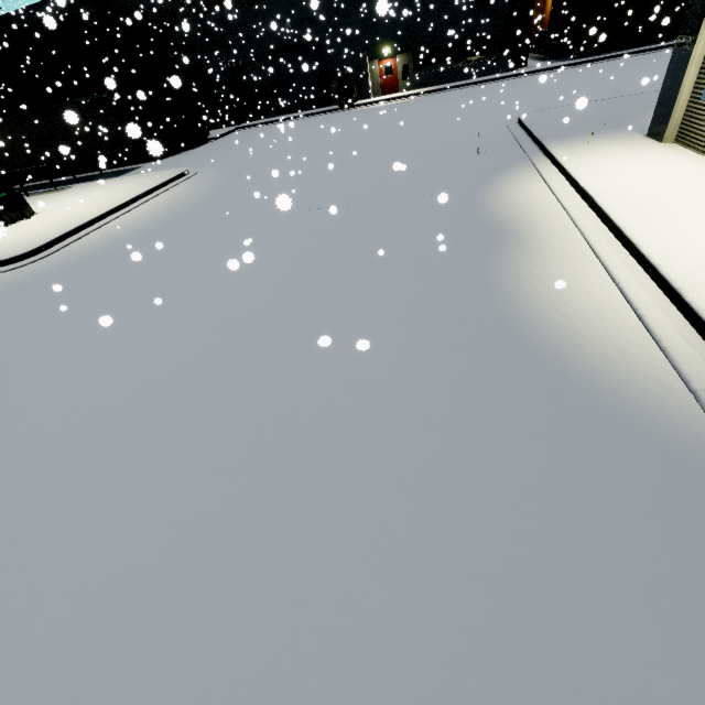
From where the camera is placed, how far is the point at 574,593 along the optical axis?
245cm

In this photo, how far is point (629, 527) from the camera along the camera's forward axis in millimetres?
2695

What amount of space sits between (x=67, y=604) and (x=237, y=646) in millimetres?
1628

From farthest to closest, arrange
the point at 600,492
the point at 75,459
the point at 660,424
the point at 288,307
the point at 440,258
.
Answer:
the point at 440,258
the point at 288,307
the point at 75,459
the point at 660,424
the point at 600,492

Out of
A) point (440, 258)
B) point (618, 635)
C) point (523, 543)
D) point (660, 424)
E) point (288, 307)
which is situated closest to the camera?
point (618, 635)

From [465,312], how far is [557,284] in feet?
4.06

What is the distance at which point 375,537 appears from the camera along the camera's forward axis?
297 centimetres

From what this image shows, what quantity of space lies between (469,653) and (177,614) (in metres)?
2.20

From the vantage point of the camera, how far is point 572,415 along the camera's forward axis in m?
3.52

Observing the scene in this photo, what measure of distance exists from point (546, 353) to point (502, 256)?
2.63 metres

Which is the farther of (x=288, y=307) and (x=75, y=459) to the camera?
(x=288, y=307)

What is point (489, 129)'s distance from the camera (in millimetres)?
14117

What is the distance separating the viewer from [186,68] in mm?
30812

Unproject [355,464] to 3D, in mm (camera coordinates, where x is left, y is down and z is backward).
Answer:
(-28, 1122, -3537)

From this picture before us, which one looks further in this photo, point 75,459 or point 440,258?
point 440,258

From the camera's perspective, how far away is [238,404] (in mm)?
4477

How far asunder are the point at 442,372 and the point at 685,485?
231 cm

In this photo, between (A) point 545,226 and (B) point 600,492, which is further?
(A) point 545,226

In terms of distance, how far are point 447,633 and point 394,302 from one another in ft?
13.9

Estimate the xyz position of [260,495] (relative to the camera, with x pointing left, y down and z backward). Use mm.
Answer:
(904, 1401, -3463)

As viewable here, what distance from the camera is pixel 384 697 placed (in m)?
2.22

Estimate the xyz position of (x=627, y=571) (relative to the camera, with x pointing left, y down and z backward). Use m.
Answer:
(-1.94, 1.55, -2.49)

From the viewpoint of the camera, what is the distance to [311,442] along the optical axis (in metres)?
3.85
